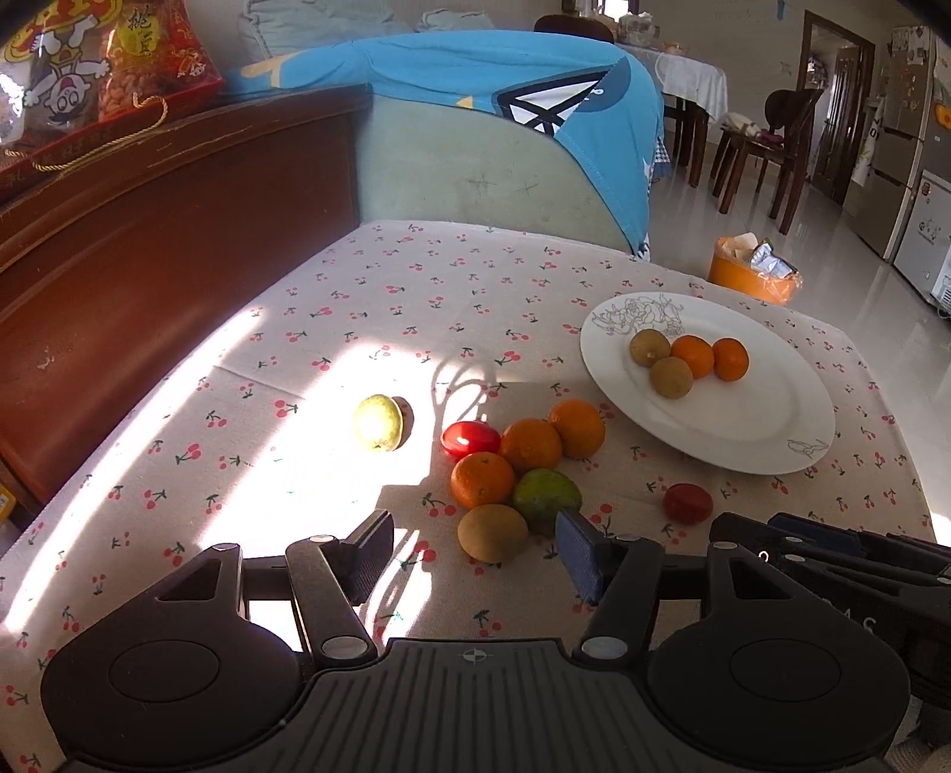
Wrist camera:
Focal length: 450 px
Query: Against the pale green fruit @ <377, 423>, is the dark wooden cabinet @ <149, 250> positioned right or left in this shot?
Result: left
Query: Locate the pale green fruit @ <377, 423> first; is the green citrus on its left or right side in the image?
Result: right
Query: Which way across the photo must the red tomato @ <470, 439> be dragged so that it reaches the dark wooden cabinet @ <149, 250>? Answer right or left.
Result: left
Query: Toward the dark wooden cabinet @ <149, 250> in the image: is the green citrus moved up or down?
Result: up
